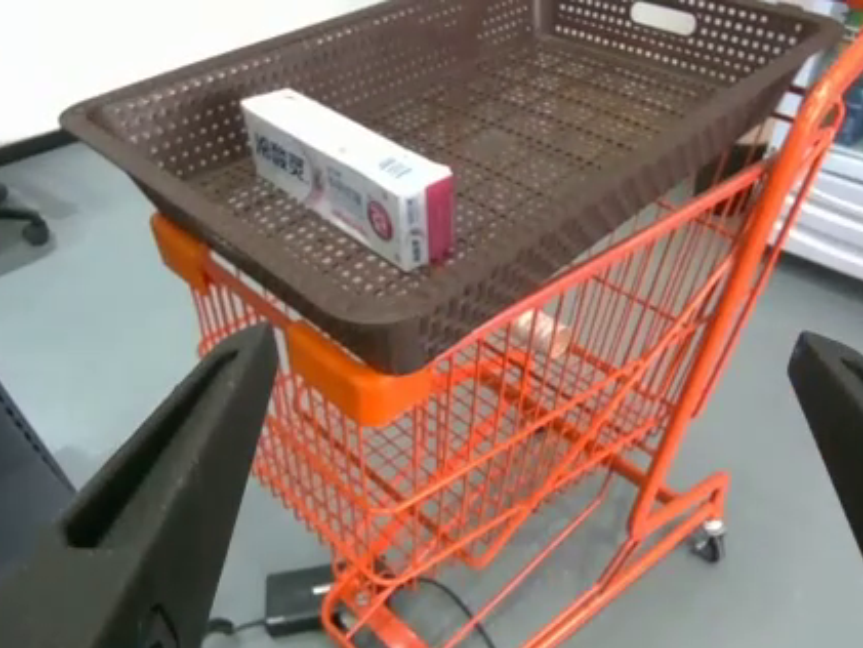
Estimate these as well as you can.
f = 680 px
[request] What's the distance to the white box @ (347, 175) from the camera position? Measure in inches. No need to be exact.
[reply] 16 in.
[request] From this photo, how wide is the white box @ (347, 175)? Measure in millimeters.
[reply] 66 mm.
